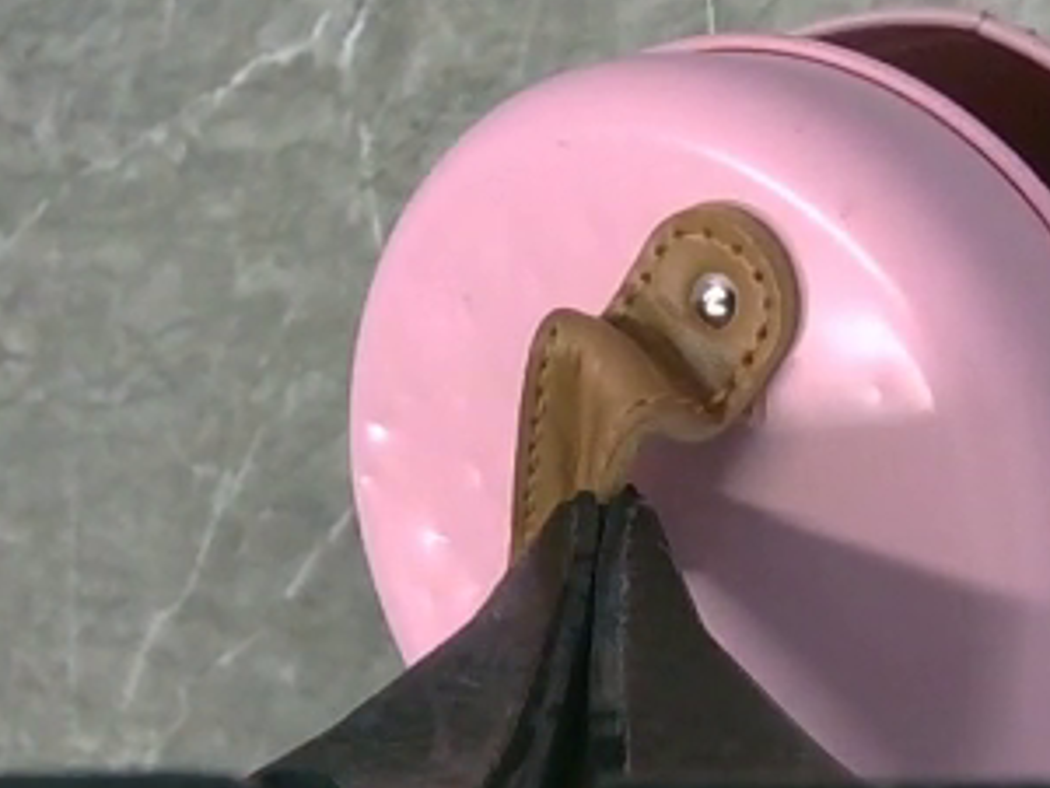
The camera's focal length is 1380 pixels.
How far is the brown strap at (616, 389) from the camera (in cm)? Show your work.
Physical size ≈ 3.7 cm
Endpoints: (516, 472), (787, 251)
Size in pixels = √((787 - 516)² + (472 - 251)²) = 350 px
Depth = focal length × physical size / size in pixels = 1380 × 3.7 / 350 = 14.6 cm
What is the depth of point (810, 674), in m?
0.14
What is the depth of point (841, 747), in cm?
14.3
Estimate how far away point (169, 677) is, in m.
0.50
